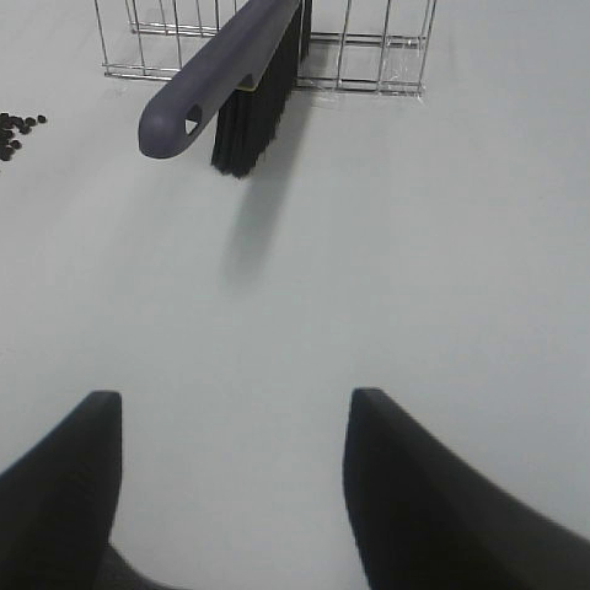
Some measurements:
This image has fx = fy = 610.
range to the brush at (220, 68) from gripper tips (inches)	11.1
